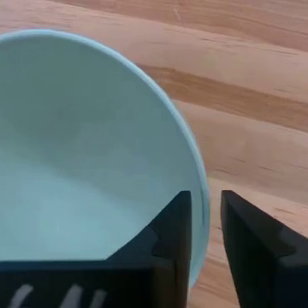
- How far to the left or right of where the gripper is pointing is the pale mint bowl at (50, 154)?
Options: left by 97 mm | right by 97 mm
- left by 97 mm
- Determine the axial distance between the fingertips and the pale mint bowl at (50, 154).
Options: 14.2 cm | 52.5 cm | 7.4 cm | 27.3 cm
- 7.4 cm
